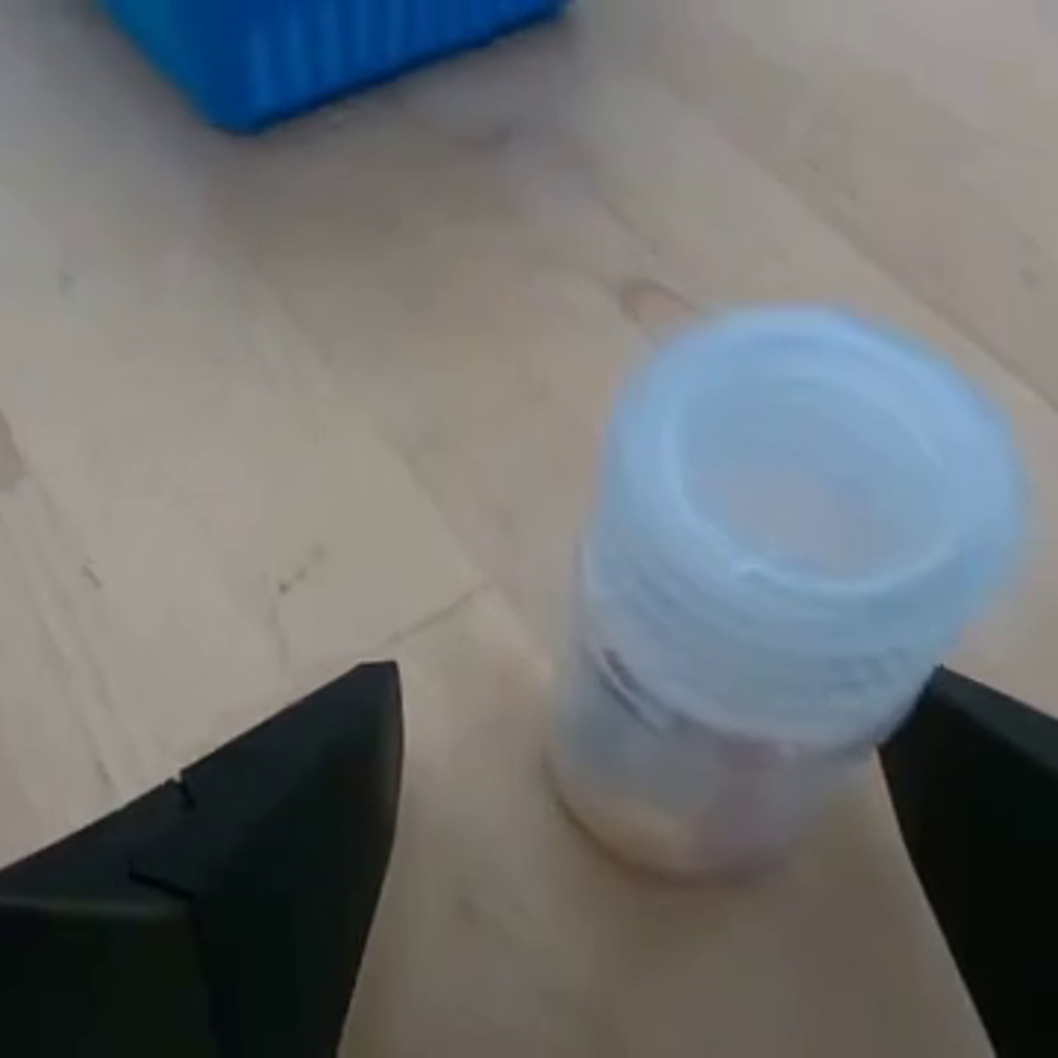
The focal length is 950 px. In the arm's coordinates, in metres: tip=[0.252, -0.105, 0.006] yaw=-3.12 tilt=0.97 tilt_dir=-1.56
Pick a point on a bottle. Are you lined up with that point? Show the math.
Bottle: at (783, 592)
Spot straight below the gripper: (637, 692)
Gap right in the picture ≈ 0.006 m
Gap up in the picture ≈ -0.012 m (measured in the arm's xy plane; from this camera angle, the point appears above the landing spot)
Picture right, in the arm's axes = (cos(yaw), sin(yaw)) = (cos(-3.12), sin(-3.12)) = (-1.000, -0.022)
Picture up, in the arm's axes = (-sin(yaw), cos(yaw)) = (0.022, -1.000)
Move = gap right × picture right + gap up × picture up = 0.006 × (-1.000, -0.022) + (-0.012) × (0.022, -1.000) = (-0.006, 0.012) m
Goal = tip + move = (0.252, -0.105) + (-0.006, 0.012) = (0.246, -0.093) m
Distance to move = √((-0.006)² + 0.012²) = 0.013 m
Lined up (within 0.02 m)? 0.013 < 0.02, so yes
